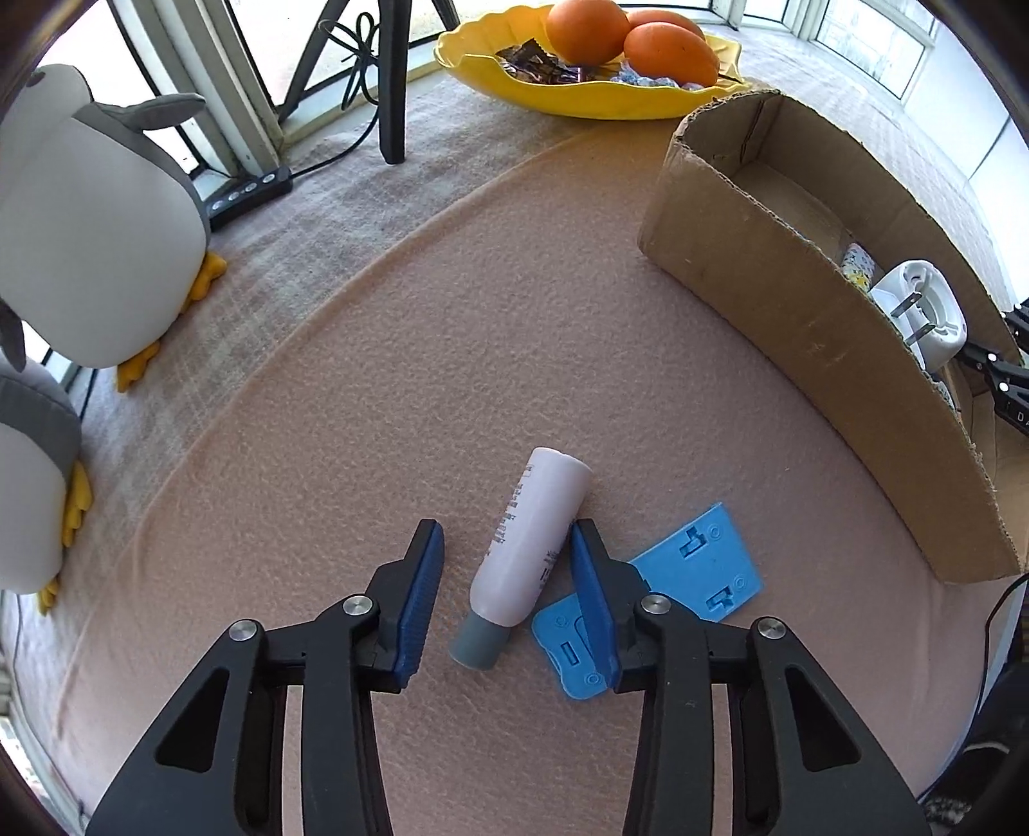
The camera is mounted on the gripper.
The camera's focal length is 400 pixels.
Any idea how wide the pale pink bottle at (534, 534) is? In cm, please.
About 2.0 cm.
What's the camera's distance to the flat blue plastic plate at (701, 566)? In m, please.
Approximately 0.114 m.
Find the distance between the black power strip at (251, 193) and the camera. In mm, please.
The camera is 183 mm from the black power strip at (251, 193).
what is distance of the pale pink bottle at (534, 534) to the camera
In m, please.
Around 0.111 m.
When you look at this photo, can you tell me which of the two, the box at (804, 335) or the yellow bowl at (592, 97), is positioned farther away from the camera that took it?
The yellow bowl is more distant.
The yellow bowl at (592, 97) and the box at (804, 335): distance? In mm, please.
Around 153 mm.
